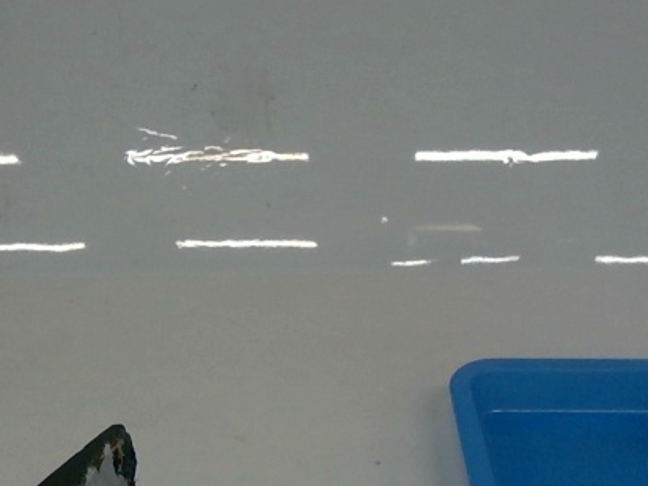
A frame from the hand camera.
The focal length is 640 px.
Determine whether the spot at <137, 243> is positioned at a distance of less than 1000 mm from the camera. Yes.
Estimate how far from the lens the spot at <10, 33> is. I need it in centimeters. Looks like 63.2 cm.
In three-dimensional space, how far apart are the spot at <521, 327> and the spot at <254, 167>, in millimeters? Just about 297 mm.
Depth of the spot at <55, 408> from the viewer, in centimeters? Estimated at 44.5 cm.
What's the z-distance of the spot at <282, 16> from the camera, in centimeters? 61.8 cm.
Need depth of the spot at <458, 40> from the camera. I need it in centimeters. It's roughly 61.5 cm from the lens.
